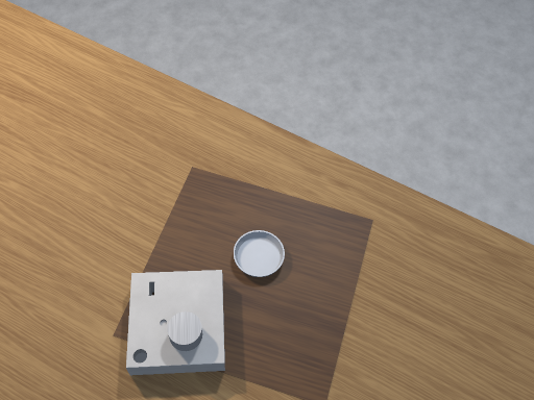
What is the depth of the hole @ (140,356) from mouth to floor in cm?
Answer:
1.8 cm.
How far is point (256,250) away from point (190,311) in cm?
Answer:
16.7 cm.
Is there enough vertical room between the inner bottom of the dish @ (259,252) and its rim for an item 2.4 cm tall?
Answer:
No.
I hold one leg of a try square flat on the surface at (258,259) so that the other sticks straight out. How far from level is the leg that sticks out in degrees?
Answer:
90°.
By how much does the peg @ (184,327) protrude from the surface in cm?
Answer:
3.1 cm.
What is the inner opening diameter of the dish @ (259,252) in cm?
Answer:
8.2 cm.
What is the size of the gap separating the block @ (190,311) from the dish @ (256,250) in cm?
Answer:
3.1 cm.
